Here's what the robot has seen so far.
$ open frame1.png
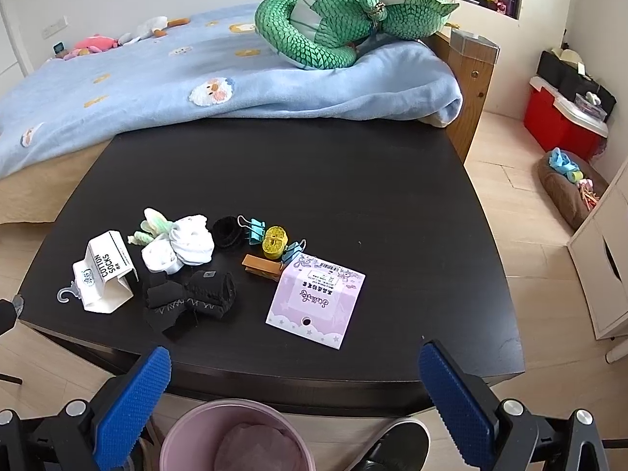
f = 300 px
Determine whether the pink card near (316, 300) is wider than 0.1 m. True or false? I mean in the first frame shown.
false
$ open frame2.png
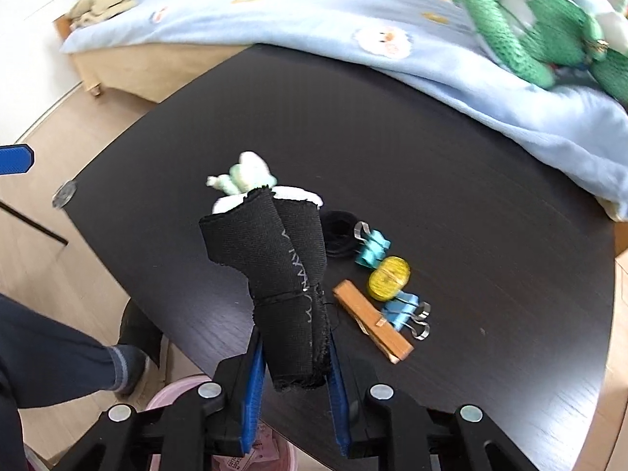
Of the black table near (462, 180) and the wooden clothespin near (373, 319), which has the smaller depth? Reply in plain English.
The wooden clothespin.
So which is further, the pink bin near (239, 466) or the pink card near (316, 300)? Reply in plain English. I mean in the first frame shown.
The pink bin is further away.
